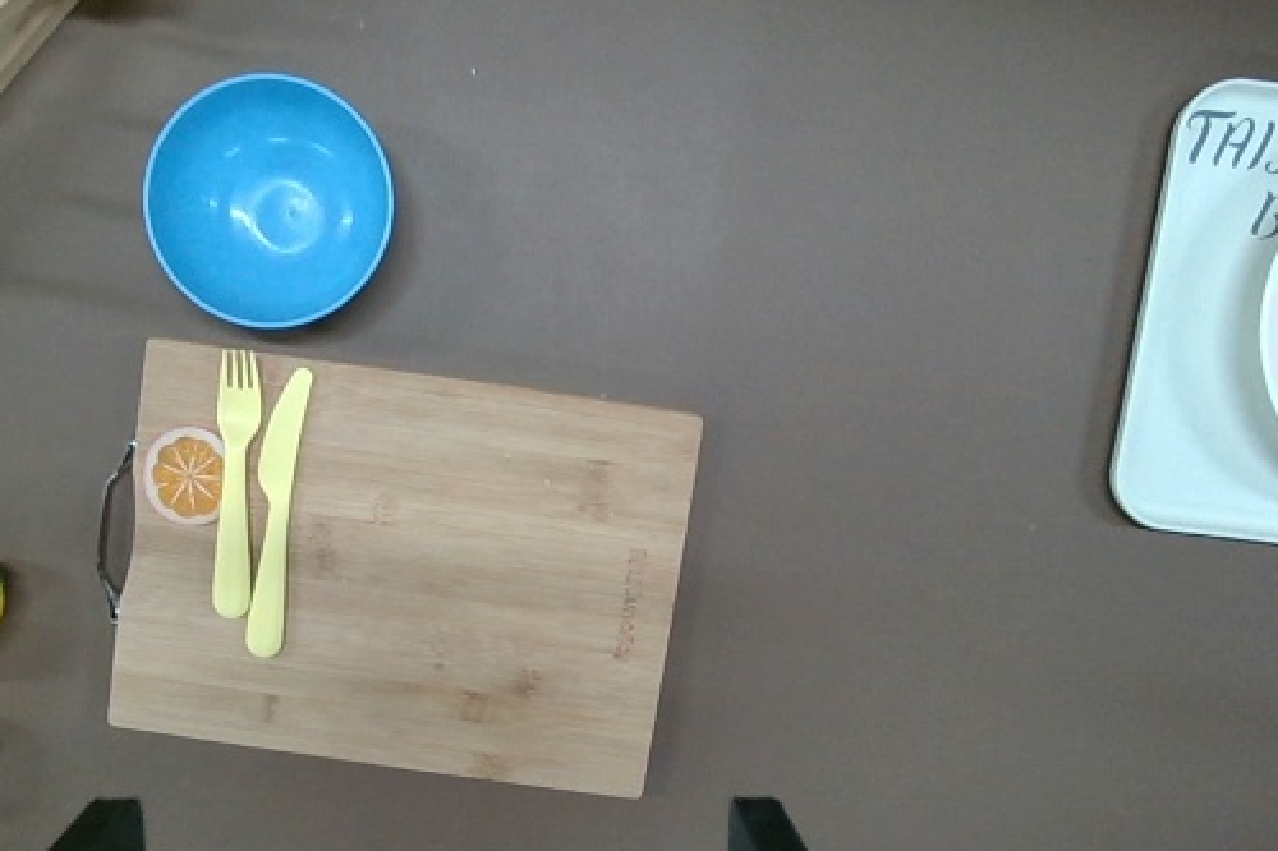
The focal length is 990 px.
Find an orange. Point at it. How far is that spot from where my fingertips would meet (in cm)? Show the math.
Where the fingertips would meet: pixel (439, 819), depth ≈ 16.4 cm
Orange: pixel (182, 458), depth ≈ 58.4 cm
Forward = object depth - fingertip depth = 58.4 - 16.4 = 42.0 cm
Right of the fingertips ≈ -17.8 cm
Down from the fingertips ≈ -5.4 cm
Straight-line distance = √(forward² + right² + down²) = √(42.0² + (-17.8)² + (-5.4)²) = 45.9 cm
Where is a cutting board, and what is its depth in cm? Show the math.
Pixel: (489, 535)
Edge pixels: (135, 531), (671, 608)
Size in the image = √((671 - 135)² + (608 - 531)²) = 542 px
Actual size ≈ 32.4 cm
Depth = focal length × actual size / size in the image = 990 × 32.4 / 542 = 59.2 cm
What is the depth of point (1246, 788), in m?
0.62
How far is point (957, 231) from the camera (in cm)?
58.7
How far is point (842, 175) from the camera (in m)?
0.58
